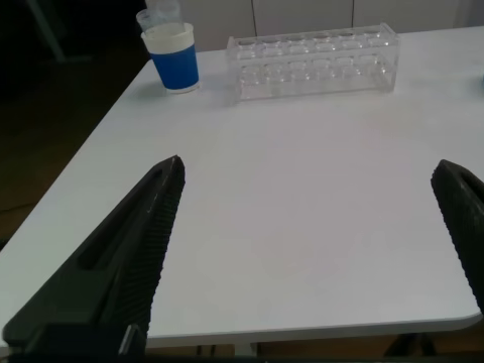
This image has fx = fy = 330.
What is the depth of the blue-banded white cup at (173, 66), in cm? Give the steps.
Physical span: about 8.6 cm
Edge pixels: (168, 36), (178, 92)
Apparent span = sqrt((178 - 168)^2 + (92 - 36)^2) = 57 px
Distance = focal length * physical span / apparent span = 330 * 8.6 / 57 = 49.8 cm
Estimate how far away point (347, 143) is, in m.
0.388
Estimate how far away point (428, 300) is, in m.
0.233
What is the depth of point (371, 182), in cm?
33.3
